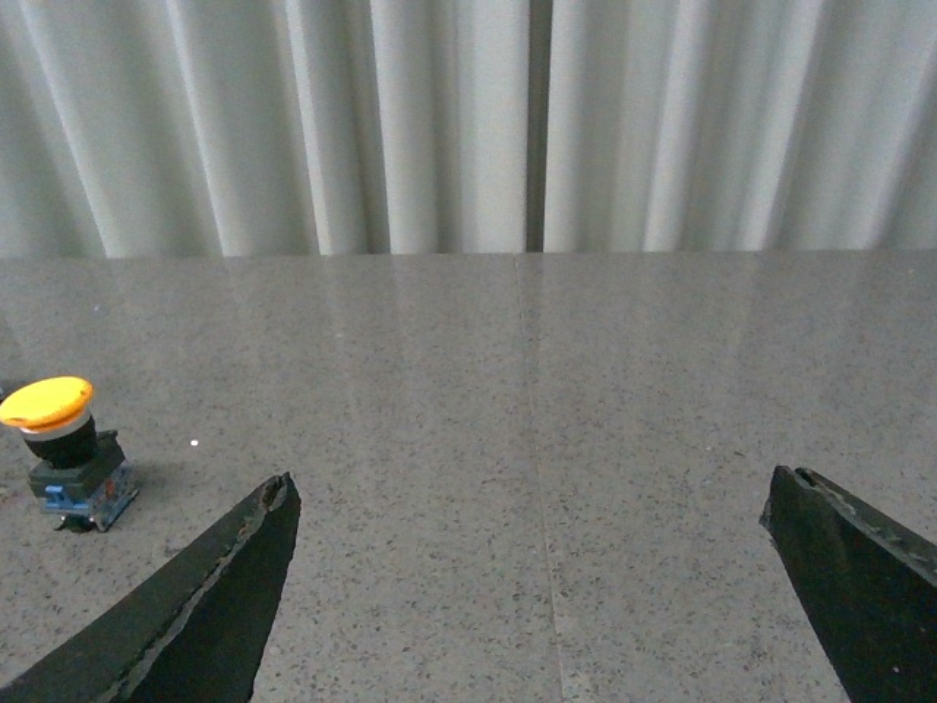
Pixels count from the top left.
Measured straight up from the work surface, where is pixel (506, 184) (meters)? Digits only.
0.070
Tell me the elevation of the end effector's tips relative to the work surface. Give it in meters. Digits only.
0.155
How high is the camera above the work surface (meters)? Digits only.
0.225
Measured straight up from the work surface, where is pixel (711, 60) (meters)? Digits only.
0.191
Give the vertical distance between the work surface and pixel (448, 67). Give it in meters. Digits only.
0.186
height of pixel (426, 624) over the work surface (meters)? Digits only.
0.000
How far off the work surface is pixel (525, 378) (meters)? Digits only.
0.000
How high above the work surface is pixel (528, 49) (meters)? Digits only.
0.202
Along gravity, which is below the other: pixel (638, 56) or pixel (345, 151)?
pixel (345, 151)
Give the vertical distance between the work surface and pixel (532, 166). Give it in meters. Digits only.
0.086
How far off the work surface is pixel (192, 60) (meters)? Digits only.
0.200
